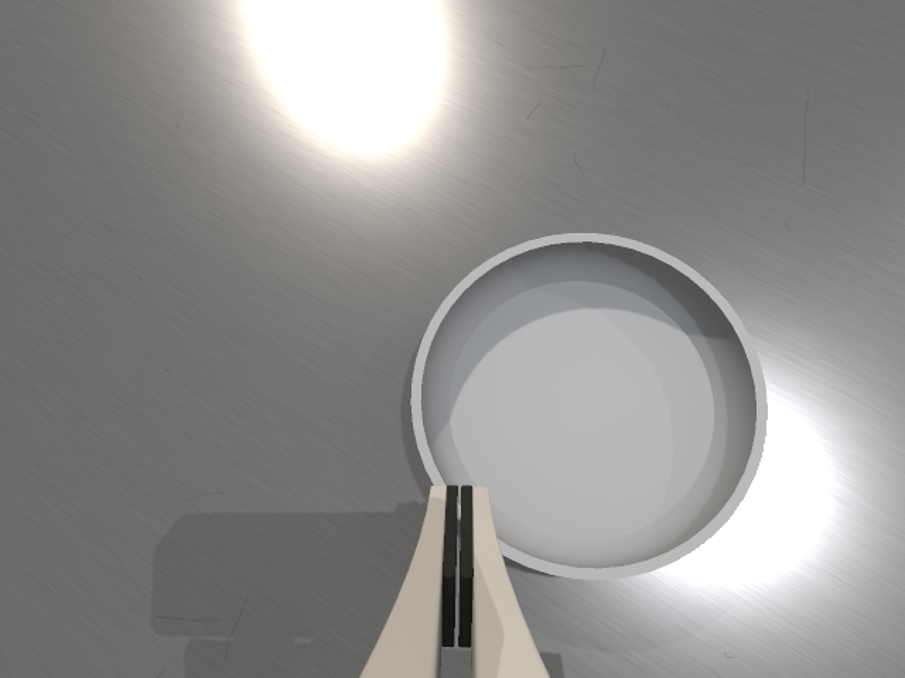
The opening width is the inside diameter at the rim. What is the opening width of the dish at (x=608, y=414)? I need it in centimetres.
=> 8.1
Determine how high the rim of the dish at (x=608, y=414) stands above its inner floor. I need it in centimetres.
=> 1.4
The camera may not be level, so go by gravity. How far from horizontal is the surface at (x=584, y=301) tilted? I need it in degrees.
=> 0
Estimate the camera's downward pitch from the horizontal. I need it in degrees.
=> 74
